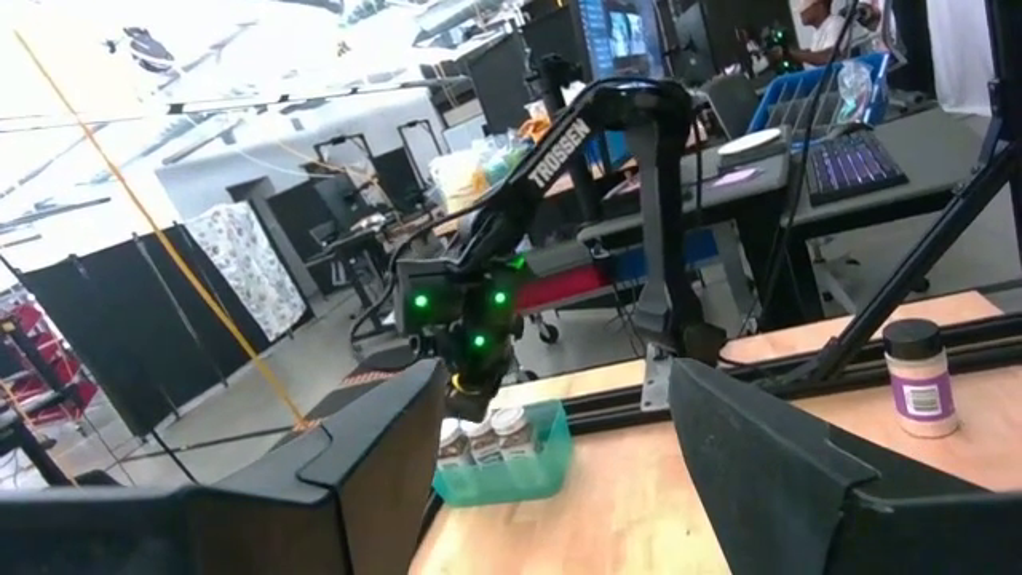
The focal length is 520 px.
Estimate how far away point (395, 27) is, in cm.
491.2
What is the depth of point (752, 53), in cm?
357.7
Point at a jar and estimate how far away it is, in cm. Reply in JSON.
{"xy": [914, 345], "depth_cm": 48.2}
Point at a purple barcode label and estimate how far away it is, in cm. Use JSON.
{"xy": [923, 401], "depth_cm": 49.3}
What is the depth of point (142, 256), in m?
4.817
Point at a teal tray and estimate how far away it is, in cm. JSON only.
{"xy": [508, 481], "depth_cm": 65.2}
